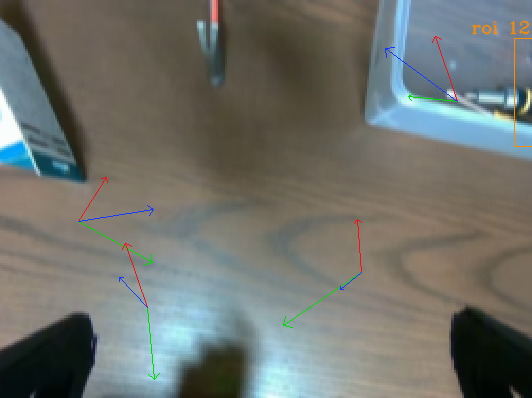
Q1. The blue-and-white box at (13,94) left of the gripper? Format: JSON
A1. {"estimate": true}

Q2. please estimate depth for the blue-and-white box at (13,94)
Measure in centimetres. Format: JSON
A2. {"estimate_cm": 25.9}

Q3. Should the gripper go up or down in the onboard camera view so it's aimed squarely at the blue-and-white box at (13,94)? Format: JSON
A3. {"estimate": "up"}

